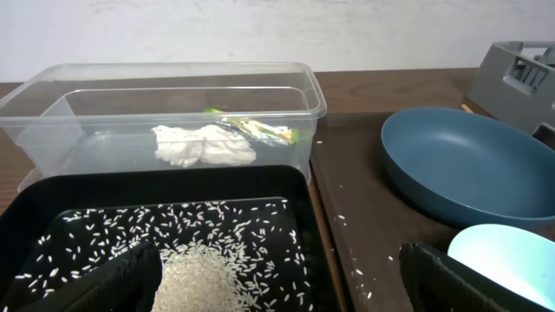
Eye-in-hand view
**Question:** From the tips of the fingers, how far is it to the light blue bowl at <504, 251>?
**Answer:** 24.1cm

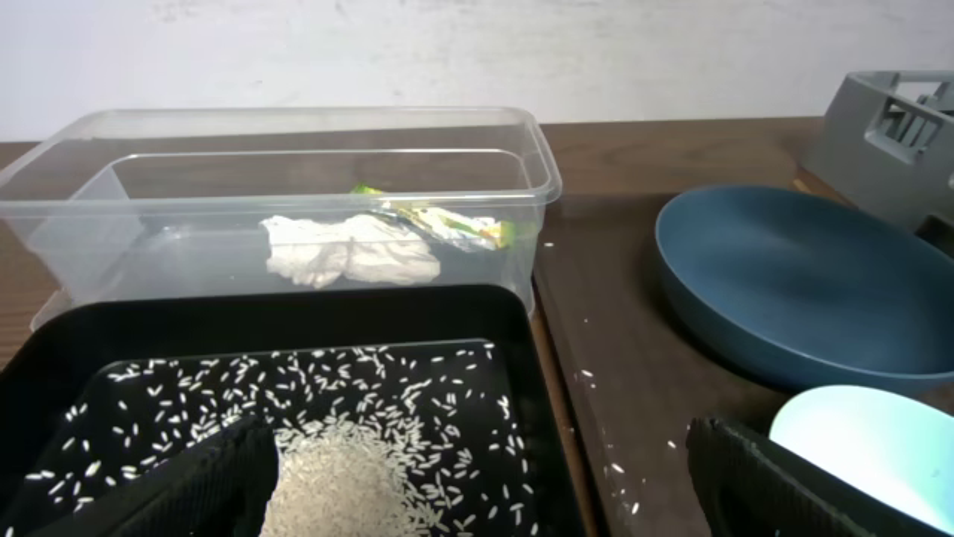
**Question:** From the tips of the fingers, how far is it to the light blue bowl at <862, 431>?
**Answer:** 23.9cm

